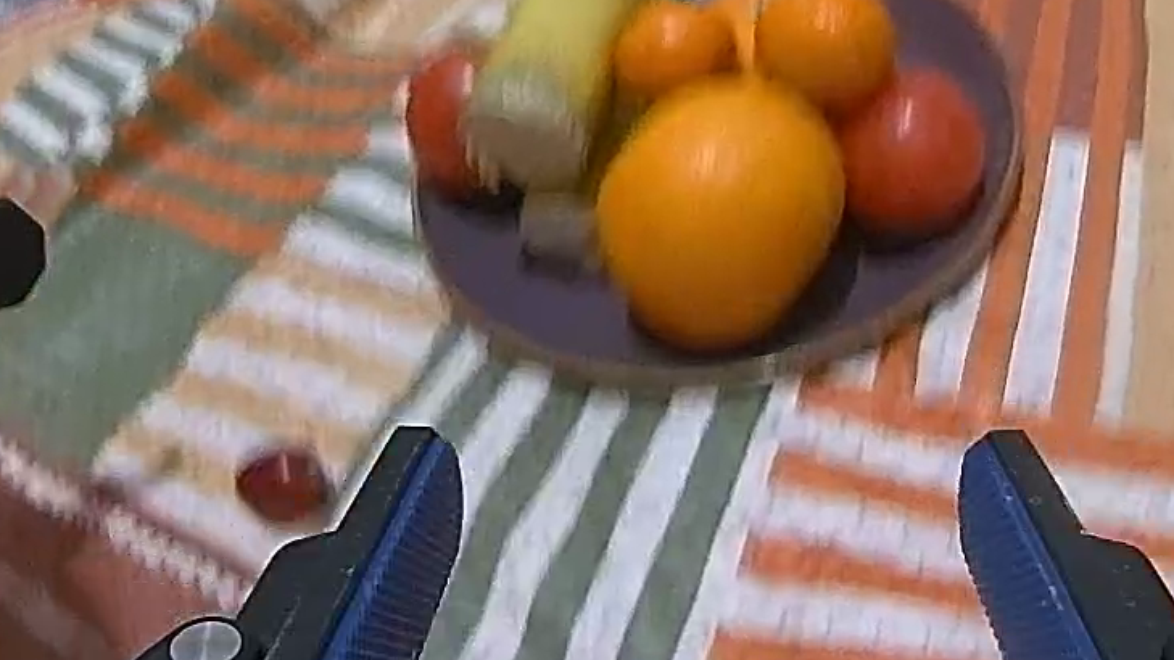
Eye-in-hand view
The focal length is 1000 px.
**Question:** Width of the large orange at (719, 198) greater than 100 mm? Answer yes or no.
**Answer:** No.

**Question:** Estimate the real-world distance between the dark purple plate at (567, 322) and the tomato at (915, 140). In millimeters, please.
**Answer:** 109 mm.

